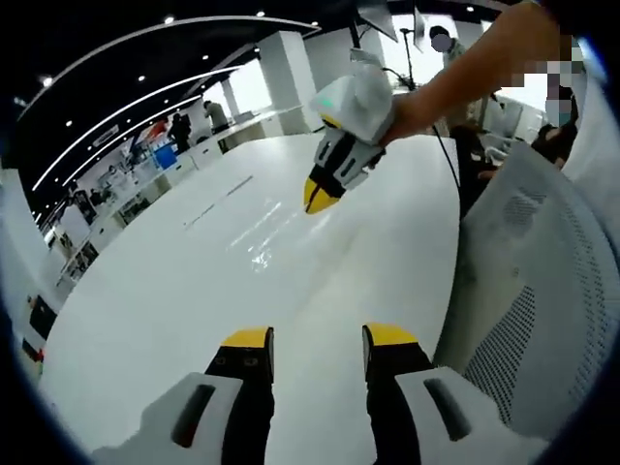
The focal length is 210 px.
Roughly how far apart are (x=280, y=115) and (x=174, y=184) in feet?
8.079

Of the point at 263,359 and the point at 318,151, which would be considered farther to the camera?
the point at 318,151

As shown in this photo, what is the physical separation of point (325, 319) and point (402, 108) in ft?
0.865

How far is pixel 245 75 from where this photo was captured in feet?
12.907

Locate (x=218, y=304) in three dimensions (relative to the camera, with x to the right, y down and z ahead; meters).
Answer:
(-0.142, 0.104, 0.263)

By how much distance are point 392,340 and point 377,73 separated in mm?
216

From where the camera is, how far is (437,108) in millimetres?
181

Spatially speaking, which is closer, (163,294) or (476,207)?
(476,207)

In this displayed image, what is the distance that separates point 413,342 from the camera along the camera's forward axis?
0.079 m

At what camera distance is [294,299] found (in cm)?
24.7

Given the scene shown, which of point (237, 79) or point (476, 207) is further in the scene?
point (237, 79)

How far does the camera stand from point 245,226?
15.97 inches

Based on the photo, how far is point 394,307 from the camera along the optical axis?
0.207 meters

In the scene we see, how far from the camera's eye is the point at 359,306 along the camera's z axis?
22.0 centimetres

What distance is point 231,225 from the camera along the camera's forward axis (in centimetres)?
42.2

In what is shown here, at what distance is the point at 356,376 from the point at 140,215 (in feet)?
3.692

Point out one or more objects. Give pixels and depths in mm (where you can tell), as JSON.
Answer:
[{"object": "white table", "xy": [194, 281], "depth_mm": 310}, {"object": "mesh chair", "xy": [542, 281]}]

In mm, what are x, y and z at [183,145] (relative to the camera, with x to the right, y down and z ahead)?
(-2515, -1667, 3059)
